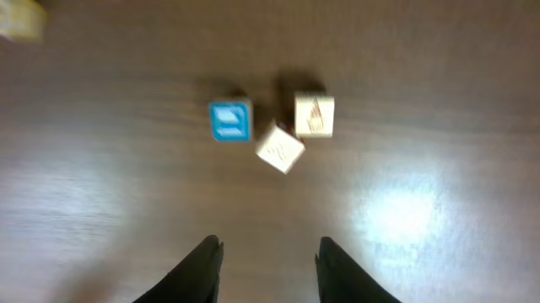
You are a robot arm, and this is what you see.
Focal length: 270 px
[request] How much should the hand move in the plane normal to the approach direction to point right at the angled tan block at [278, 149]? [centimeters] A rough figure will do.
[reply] Move the gripper 1cm right and 3cm down.
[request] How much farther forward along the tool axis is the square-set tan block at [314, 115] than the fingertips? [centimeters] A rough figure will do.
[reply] 15cm.
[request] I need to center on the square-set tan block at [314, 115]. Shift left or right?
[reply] I'd say right.
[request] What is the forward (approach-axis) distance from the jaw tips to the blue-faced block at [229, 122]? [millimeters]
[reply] Approximately 145mm.
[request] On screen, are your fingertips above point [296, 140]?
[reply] No.
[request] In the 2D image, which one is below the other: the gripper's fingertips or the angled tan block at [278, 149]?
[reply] The gripper's fingertips appear below the angled tan block at [278, 149] in the 2D image.
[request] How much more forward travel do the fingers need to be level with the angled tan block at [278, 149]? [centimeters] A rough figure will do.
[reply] 14cm ahead.
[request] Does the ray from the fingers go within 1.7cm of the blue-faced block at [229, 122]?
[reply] No.
